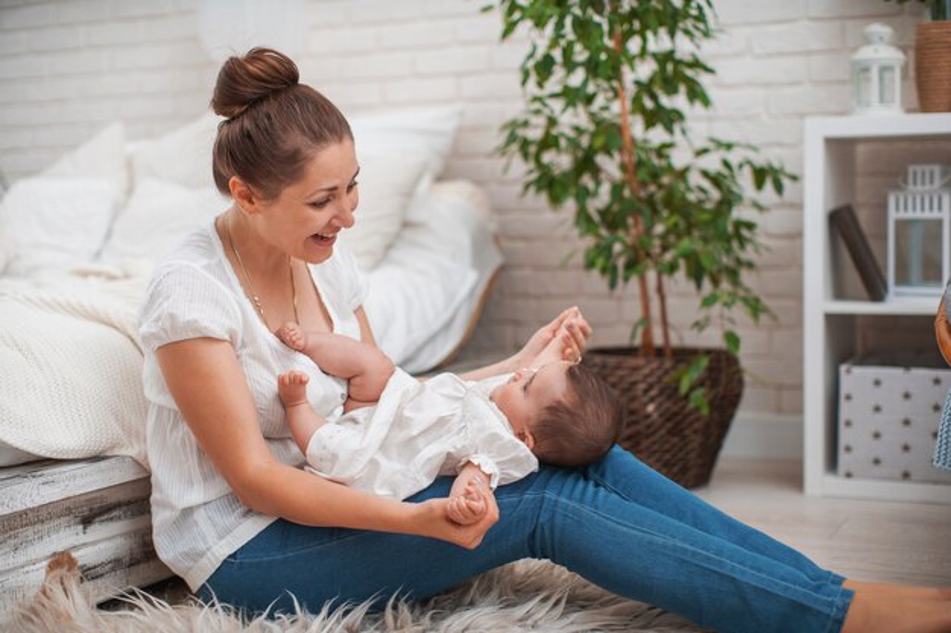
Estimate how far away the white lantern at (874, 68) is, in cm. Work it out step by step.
Edges: (878, 23), (878, 113)
Real span ≈ 20.7 cm
Apparent span = 113 - 23 = 90 px
Focal length ≈ 1130 px
Distance = focal length * real span / apparent span = 1130 * 20.7 / 90 = 259.9 cm
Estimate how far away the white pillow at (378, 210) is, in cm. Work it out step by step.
Edges: (410, 150), (359, 267)
Real span ≈ 33.1 cm
Apparent span = sqrt((410 - 359)^2 + (267 - 150)^2) = 128 px
Distance = focal length * real span / apparent span = 1130 * 33.1 / 128 = 292.2 cm
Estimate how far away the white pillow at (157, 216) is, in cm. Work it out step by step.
Edges: (107, 261), (208, 187)
Real span ≈ 33.3 cm
Apparent span = sqrt((208 - 107)^2 + (261 - 187)^2) = 125 px
Distance = focal length * real span / apparent span = 1130 * 33.3 / 125 = 301.0 cm
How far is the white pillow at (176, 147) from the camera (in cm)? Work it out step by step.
Edges: (130, 149), (212, 149)
Real span ≈ 23.3 cm
Apparent span = 212 - 130 = 82 px
Distance = focal length * real span / apparent span = 1130 * 23.3 / 82 = 321.1 cm
